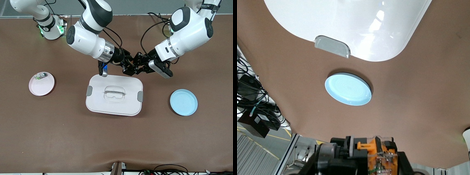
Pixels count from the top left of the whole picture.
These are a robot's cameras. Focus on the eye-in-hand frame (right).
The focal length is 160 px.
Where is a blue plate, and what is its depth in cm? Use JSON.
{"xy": [348, 89], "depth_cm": 63.2}
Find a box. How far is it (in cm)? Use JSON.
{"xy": [361, 29], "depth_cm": 25.2}
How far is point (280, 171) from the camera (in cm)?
109.7
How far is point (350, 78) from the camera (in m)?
0.574
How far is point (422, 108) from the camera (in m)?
0.641
